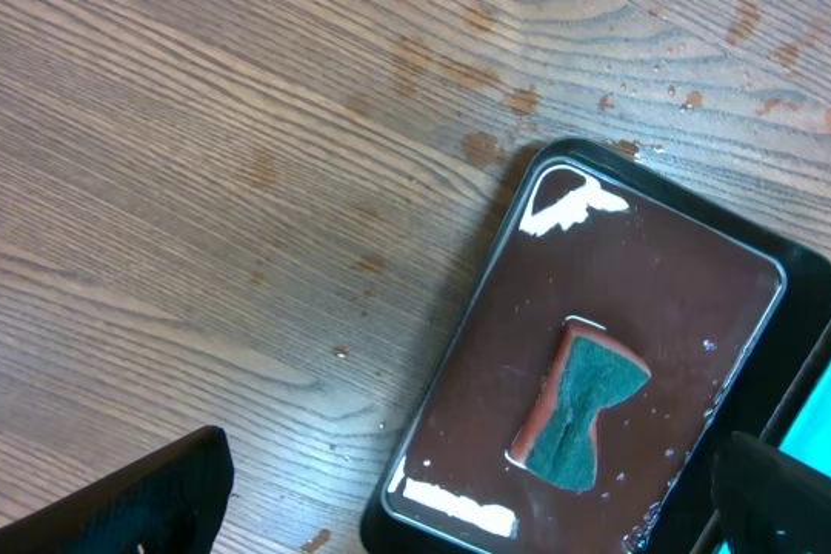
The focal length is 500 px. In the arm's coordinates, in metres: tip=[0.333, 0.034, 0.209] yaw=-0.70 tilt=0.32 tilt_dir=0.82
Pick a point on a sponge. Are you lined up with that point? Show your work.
Sponge: at (597, 376)
Going straight down, the gripper lands at: (467, 285)
Gap right in the picture ~ 0.076 m
Gap up in the picture ~ -0.048 m
Picture right, in the arm's axes = (cos(yaw), sin(yaw)) = (cos(-0.70), sin(-0.70)) = (0.765, -0.644)
Picture up, in the arm's axes = (-sin(yaw), cos(yaw)) = (0.644, 0.765)
Move = gap right * picture right + gap up * picture up = 0.076 * (0.765, -0.644) + (-0.048) * (0.644, 0.765) = (0.027, -0.086) m
New position = tip + move = (0.333, 0.034) + (0.027, -0.086) = (0.360, -0.052) m
Distance to move = sqrt(0.027**2 + (-0.086)**2) = 0.090 m
Lined up (within 0.02 m)? 0.090 >= 0.02, so no
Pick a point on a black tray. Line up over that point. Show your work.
Black tray: at (808, 300)
Going straight down, the gripper lands at: (467, 285)
Gap right in the picture ~ 0.198 m
Gap up in the picture ~ -0.004 m
Picture right, in the arm's axes = (cos(yaw), sin(yaw)) = (cos(-0.70), sin(-0.70)) = (0.765, -0.644)
Picture up, in the arm's axes = (-sin(yaw), cos(yaw)) = (0.644, 0.765)
Move = gap right * picture right + gap up * picture up = 0.198 * (0.765, -0.644) + (-0.004) * (0.644, 0.765) = (0.149, -0.131) m
New position = tip + move = (0.333, 0.034) + (0.149, -0.131) = (0.482, -0.097) m
Distance to move = sqrt(0.149**2 + (-0.131)**2) = 0.198 m
Already lined up (within 0.02 m)? 0.198 >= 0.02, so no
